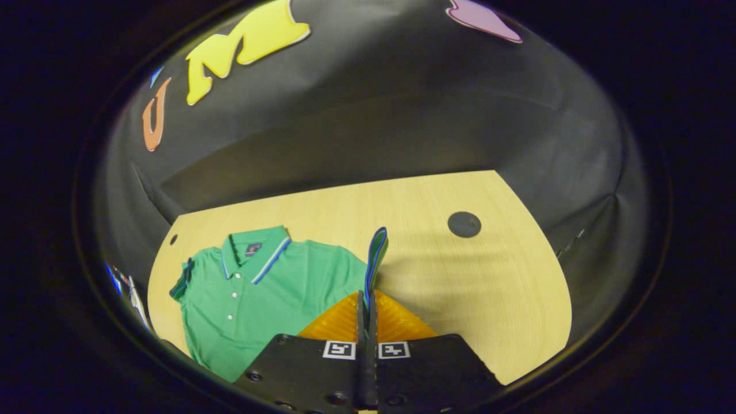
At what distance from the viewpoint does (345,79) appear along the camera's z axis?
205mm

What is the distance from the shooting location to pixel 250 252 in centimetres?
28.2

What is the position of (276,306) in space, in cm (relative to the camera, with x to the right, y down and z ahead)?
(-12.4, 14.5, 19.5)

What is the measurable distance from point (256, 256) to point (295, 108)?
29.0 cm

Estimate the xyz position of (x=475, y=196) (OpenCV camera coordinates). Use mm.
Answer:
(199, -32, 302)

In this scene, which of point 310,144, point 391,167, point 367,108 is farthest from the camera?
point 391,167

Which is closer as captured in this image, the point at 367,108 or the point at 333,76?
the point at 333,76

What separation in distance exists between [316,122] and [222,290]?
0.373m

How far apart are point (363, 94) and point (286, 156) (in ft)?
0.649

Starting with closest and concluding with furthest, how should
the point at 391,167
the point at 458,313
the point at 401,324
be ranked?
the point at 401,324
the point at 458,313
the point at 391,167

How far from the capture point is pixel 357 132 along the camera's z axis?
28.9 cm

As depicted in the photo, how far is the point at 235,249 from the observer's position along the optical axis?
291 millimetres

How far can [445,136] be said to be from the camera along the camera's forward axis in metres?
0.288

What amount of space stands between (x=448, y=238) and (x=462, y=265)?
5.2cm

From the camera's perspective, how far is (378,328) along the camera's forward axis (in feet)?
0.277

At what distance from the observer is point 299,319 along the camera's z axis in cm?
18.4

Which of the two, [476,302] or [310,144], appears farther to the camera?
[310,144]

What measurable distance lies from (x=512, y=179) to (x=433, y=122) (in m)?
0.248

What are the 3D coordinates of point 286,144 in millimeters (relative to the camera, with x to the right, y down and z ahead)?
(-154, -144, 300)

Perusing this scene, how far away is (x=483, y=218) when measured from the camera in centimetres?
26.3

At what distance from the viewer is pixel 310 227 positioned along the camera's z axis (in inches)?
12.36

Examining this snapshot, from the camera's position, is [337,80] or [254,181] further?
[254,181]

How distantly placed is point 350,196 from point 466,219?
220 millimetres
